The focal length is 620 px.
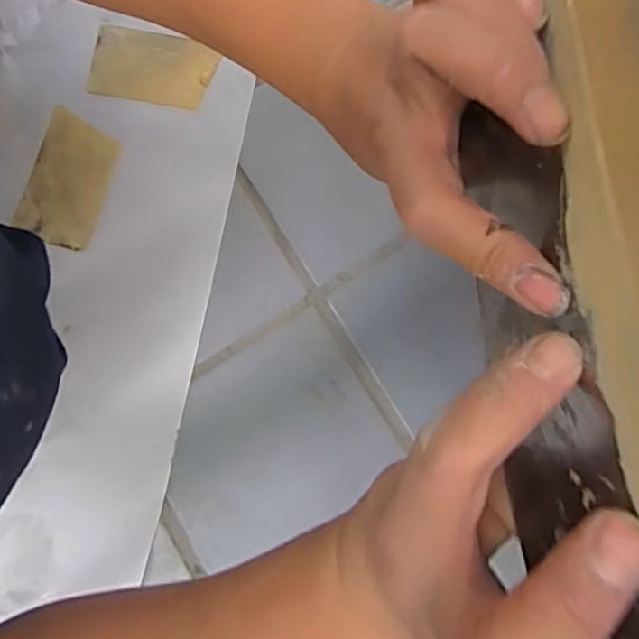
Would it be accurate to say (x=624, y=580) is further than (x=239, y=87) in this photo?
No

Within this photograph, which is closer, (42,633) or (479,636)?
(479,636)

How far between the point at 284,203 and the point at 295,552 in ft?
1.237

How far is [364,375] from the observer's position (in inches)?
23.27

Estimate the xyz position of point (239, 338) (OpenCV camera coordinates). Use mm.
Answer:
(-77, 12, 586)

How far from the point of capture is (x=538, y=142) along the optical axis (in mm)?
171

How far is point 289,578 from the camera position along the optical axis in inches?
11.58

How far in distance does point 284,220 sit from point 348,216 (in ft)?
0.208

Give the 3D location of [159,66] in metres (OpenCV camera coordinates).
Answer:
(-0.159, -0.252, 0.562)

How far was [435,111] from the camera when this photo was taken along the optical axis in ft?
0.661

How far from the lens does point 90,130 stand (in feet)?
1.805

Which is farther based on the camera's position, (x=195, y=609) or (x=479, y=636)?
(x=195, y=609)

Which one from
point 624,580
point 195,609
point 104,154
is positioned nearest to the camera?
point 624,580

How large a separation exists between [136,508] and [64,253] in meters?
0.230

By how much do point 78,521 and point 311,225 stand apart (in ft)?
1.093

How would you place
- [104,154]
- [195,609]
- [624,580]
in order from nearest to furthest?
[624,580] → [195,609] → [104,154]

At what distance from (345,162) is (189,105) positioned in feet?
0.540

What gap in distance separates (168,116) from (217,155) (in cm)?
6.4

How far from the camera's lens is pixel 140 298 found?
0.569m

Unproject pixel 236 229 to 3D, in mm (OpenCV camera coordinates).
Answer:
(-81, -89, 583)

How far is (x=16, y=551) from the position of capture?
0.552 meters

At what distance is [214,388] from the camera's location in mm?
589

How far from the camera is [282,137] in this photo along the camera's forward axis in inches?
23.58
